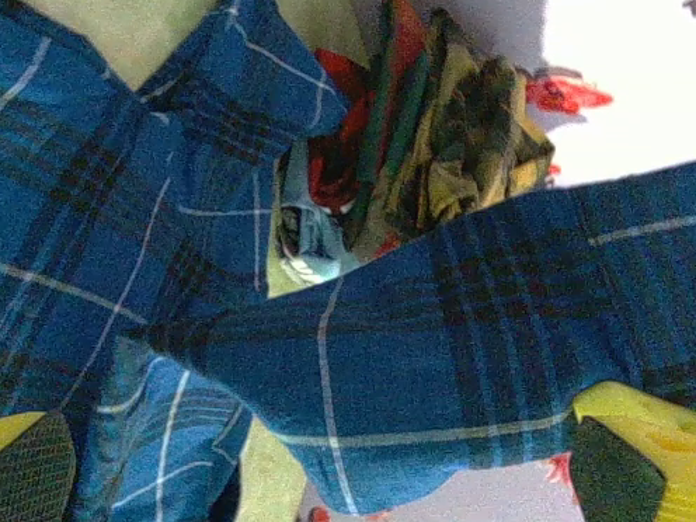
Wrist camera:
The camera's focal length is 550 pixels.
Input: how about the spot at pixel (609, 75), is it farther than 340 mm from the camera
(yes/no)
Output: yes
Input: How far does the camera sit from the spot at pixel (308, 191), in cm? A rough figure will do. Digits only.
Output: 46
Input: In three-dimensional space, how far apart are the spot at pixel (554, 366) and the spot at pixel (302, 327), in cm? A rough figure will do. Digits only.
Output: 9
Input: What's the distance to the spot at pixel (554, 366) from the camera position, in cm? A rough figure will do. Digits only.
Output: 19
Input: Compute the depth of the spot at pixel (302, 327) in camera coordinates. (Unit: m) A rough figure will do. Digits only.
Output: 0.22
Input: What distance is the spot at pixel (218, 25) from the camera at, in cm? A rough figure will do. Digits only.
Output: 34
